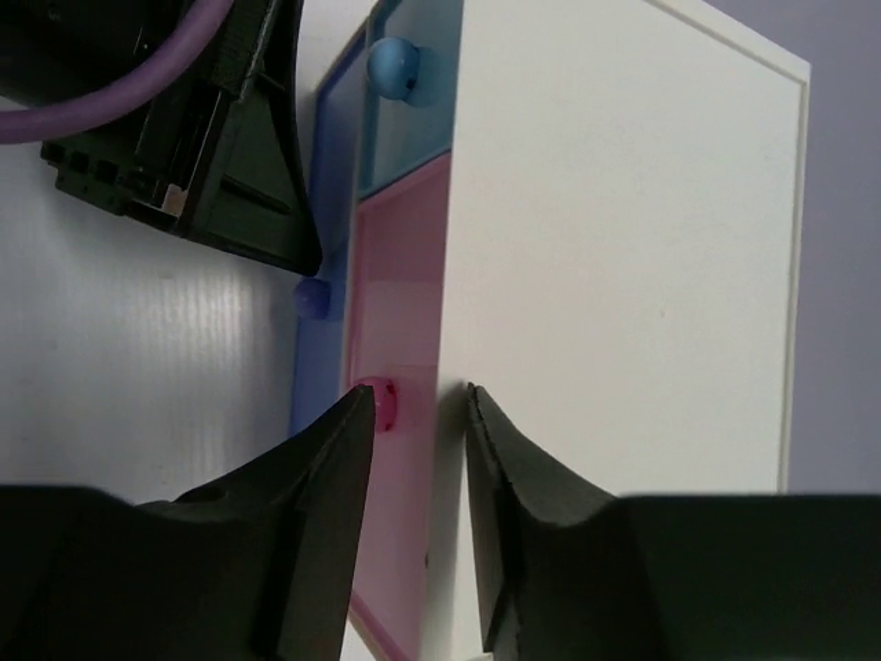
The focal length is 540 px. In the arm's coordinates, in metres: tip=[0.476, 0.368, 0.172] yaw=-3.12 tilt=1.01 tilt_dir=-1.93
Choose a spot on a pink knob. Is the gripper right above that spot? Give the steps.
Pink knob: pixel (387, 393)
Where the gripper would land: (418, 398)
Offset right in the image ≈ -0.002 m
Offset up in the image ≈ 0.001 m
Image right, in the arm's axes = (cos(yaw), sin(yaw)) = (cos(-3.12), sin(-3.12)) = (-1.000, -0.022)
Image up, in the arm's axes = (-sin(yaw), cos(yaw)) = (0.022, -1.000)
Move = offset right * image right + offset up * image up = -0.002 * (-1.000, -0.022) + 0.001 * (0.022, -1.000) = (0.002, -0.001) m
Goal = tip + move = (0.476, 0.368) + (0.002, -0.001) = (0.478, 0.367) m
Distance to move = sqrt(0.002^2 + (-0.001)^2) = 0.002 m
Lined up (within 0.02 m)? 0.002 < 0.02, so yes
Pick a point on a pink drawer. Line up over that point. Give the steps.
Pink drawer: pixel (402, 223)
Where the gripper would land: (418, 398)
Offset right in the image ≈ 0.004 m
Offset up in the image ≈ 0.053 m
Image right, in the arm's axes = (cos(yaw), sin(yaw)) = (cos(-3.12), sin(-3.12)) = (-1.000, -0.022)
Image up, in the arm's axes = (-sin(yaw), cos(yaw)) = (0.022, -1.000)
Move = offset right * image right + offset up * image up = 0.004 * (-1.000, -0.022) + 0.053 * (0.022, -1.000) = (-0.003, -0.053) m
Goal = tip + move = (0.476, 0.368) + (-0.003, -0.053) = (0.473, 0.315) m
Distance to move = sqrt((-0.003)^2 + (-0.053)^2) = 0.053 m
Lined up before moving (within 0.02 m)? 0.053 >= 0.02, so no
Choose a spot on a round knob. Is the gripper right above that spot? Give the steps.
Round knob: pixel (393, 61)
Where the gripper would land: (418, 398)
Offset right in the image ≈ -0.001 m
Offset up in the image ≈ 0.104 m
Image right, in the arm's axes = (cos(yaw), sin(yaw)) = (cos(-3.12), sin(-3.12)) = (-1.000, -0.022)
Image up, in the arm's axes = (-sin(yaw), cos(yaw)) = (0.022, -1.000)
Move = offset right * image right + offset up * image up = -0.001 * (-1.000, -0.022) + 0.104 * (0.022, -1.000) = (0.003, -0.104) m
Goal = tip + move = (0.476, 0.368) + (0.003, -0.104) = (0.479, 0.264) m
Distance to move = sqrt(0.003^2 + (-0.104)^2) = 0.104 m
Lined up (within 0.02 m)? 0.104 >= 0.02, so no
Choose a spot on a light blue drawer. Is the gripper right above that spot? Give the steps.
Light blue drawer: pixel (408, 131)
Where the gripper would land: (418, 398)
Offset right in the image ≈ 0.006 m
Offset up in the image ≈ 0.083 m
Image right, in the arm's axes = (cos(yaw), sin(yaw)) = (cos(-3.12), sin(-3.12)) = (-1.000, -0.022)
Image up, in the arm's axes = (-sin(yaw), cos(yaw)) = (0.022, -1.000)
Move = offset right * image right + offset up * image up = 0.006 * (-1.000, -0.022) + 0.083 * (0.022, -1.000) = (-0.004, -0.083) m
Goal = tip + move = (0.476, 0.368) + (-0.004, -0.083) = (0.472, 0.285) m
Distance to move = sqrt((-0.004)^2 + (-0.083)^2) = 0.083 m
Lined up (within 0.02 m)? 0.083 >= 0.02, so no
